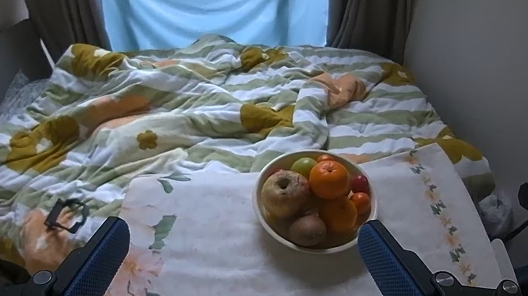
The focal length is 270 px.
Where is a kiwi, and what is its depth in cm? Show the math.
Location: (307, 230)
Edges: (290, 240), (324, 223)
Apparent size = sqrt((324 - 290)**2 + (240 - 223)**2) = 38 px
True size ~ 5.0 cm
Distance from the camera = focal length * true size / apparent size = 270 * 5.0 / 38 = 35.5 cm
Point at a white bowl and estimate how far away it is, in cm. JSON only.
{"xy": [340, 248], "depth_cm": 33.6}
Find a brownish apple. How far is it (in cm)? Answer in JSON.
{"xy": [285, 192], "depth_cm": 37.2}
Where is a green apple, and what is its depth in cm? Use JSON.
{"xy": [303, 164], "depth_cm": 43.0}
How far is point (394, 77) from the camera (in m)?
1.081
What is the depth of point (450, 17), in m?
0.849
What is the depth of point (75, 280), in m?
0.067
